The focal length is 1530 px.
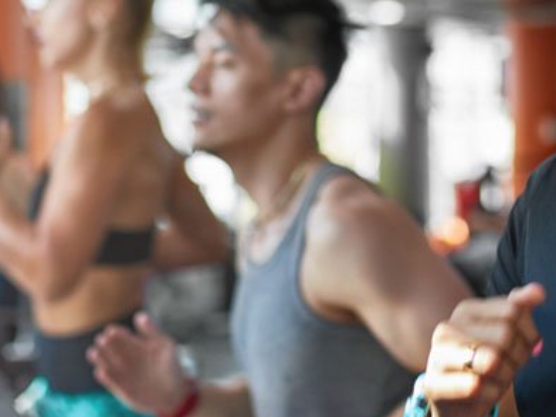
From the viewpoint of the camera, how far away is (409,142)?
1613 centimetres

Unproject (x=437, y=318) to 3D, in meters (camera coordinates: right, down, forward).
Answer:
(0.18, 0.13, 1.77)

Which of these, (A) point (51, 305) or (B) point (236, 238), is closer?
(A) point (51, 305)

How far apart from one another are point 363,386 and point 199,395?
0.99 ft

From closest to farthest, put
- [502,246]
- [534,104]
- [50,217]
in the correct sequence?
[502,246], [50,217], [534,104]

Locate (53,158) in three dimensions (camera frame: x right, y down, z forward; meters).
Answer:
(-0.42, -0.10, 2.92)

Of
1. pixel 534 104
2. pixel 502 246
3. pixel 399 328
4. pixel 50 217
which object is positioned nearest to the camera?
pixel 502 246

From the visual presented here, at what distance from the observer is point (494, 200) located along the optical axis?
12288 mm

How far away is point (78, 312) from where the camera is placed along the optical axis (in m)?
2.83

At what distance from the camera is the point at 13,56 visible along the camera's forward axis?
38.2 feet

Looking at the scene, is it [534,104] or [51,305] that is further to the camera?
[534,104]

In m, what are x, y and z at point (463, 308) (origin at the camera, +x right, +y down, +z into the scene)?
(0.12, 0.06, 0.96)

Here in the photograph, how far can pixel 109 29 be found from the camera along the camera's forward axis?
306 centimetres

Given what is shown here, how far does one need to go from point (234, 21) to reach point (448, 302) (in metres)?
0.58

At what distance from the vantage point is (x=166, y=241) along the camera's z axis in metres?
3.14

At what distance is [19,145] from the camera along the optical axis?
35.7ft

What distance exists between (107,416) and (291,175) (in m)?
0.80

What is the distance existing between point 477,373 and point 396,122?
15217mm

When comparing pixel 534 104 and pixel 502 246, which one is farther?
pixel 534 104

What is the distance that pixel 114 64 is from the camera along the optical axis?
10.0 ft

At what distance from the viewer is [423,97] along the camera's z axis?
16095mm

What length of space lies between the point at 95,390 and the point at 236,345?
81 cm

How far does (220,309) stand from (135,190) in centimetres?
775
